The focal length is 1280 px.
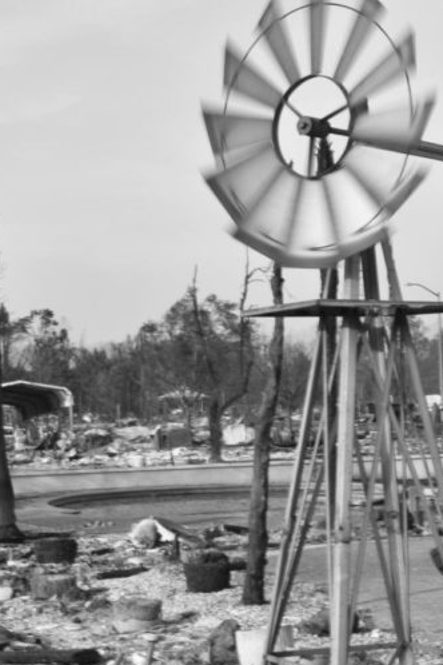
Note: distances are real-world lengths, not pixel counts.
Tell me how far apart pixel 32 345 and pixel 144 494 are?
32.2 metres

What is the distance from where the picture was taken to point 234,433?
42263 mm

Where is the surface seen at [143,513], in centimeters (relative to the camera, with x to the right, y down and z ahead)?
(-147, 340, 2404)

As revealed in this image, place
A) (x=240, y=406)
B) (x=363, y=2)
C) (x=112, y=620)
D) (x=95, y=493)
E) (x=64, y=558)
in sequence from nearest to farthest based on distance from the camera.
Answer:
(x=363, y=2) < (x=112, y=620) < (x=64, y=558) < (x=95, y=493) < (x=240, y=406)

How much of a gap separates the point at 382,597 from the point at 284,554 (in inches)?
336

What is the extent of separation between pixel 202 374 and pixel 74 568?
24.9 meters

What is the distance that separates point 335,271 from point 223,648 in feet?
18.9

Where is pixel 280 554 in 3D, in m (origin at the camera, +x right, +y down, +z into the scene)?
(0.21, 0.78, 4.45)

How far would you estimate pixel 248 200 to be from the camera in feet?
14.0

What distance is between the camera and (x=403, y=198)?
397 cm

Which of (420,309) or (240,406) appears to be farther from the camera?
(240,406)

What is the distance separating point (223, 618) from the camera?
11374 millimetres

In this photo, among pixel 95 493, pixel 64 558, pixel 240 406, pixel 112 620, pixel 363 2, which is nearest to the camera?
pixel 363 2

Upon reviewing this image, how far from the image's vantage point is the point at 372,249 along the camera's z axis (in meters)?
4.35

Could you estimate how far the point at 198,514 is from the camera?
2351cm

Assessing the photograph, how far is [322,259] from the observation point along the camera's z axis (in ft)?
13.4

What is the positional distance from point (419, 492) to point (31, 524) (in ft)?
58.3

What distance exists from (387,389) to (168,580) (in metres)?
10.0

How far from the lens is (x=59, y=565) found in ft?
50.0

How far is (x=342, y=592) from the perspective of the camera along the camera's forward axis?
12.9 ft

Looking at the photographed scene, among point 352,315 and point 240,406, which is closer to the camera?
point 352,315

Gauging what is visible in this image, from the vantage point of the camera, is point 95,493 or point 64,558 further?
point 95,493

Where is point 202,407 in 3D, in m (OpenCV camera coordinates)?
(-0.71, 2.79, 47.27)
